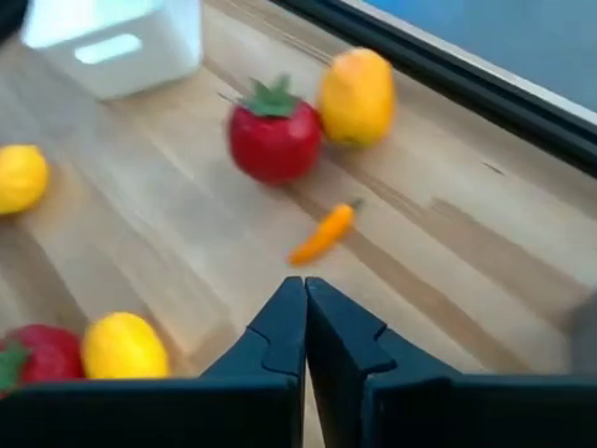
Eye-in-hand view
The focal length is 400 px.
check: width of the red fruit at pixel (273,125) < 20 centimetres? yes
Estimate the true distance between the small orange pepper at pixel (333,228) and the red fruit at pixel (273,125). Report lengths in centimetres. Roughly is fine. 8 centimetres
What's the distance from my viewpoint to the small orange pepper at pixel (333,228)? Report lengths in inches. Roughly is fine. 11 inches or so.
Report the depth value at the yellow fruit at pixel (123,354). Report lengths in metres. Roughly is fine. 0.25 metres or so.
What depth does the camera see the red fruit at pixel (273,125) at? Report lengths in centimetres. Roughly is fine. Its depth is about 27 centimetres.
